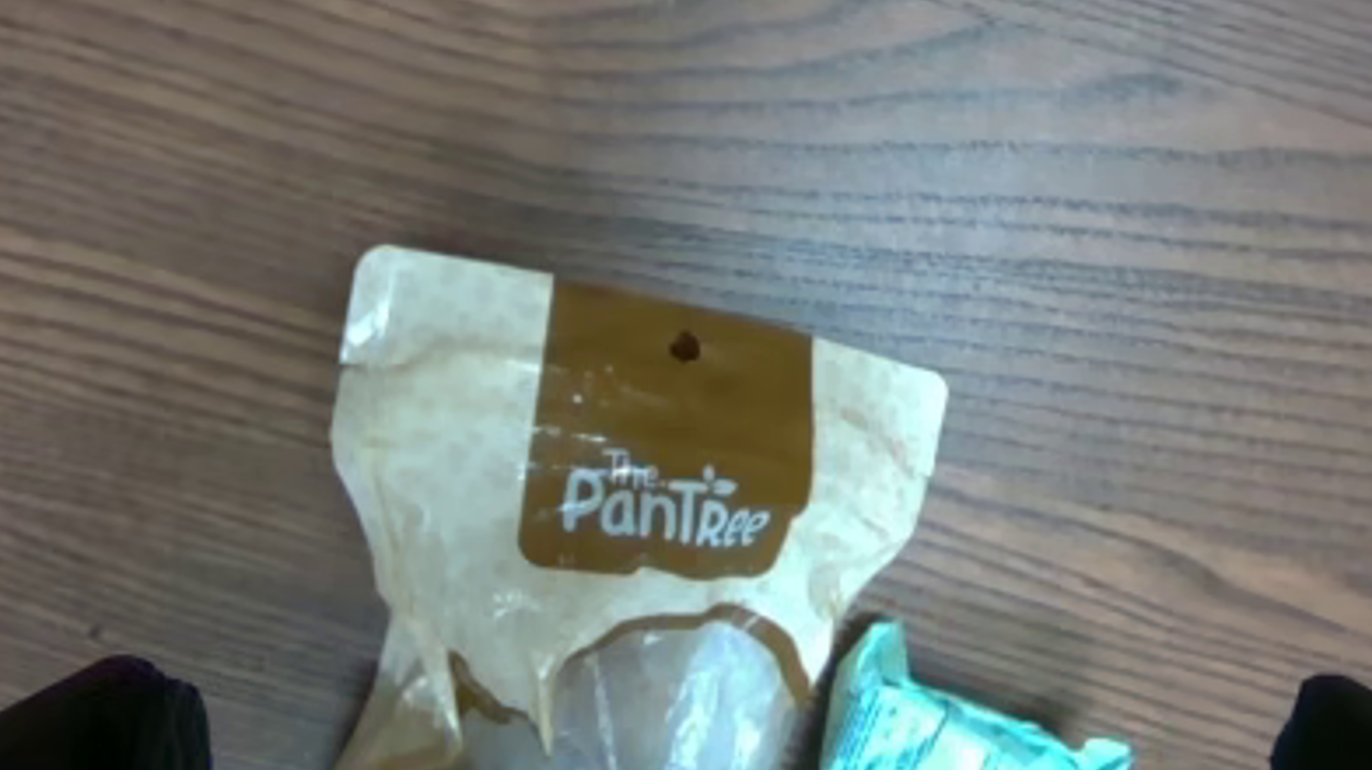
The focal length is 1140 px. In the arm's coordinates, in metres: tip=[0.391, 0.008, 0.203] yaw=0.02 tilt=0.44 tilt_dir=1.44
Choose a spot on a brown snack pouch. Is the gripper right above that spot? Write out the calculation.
Brown snack pouch: pixel (635, 463)
Where the gripper would land: (670, 462)
Gap right in the image ≈ -0.008 m
Gap up in the image ≈ 0.000 m
Image right, in the arm's axes = (cos(yaw), sin(yaw)) = (cos(0.02), sin(0.02)) = (1.000, 0.020)
Image up, in the arm's axes = (-sin(yaw), cos(yaw)) = (-0.020, 1.000)
Move = gap right × image right + gap up × image up = -0.008 × (1.000, 0.020) + 0.000 × (-0.020, 1.000) = (-0.008, 0.000) m
New position = tip + move = (0.391, 0.008) + (-0.008, 0.000) = (0.383, 0.008) m
Distance to move = √((-0.008)² + 0.000²) = 0.008 m
Lined up (within 0.02 m)? 0.008 < 0.02, so yes
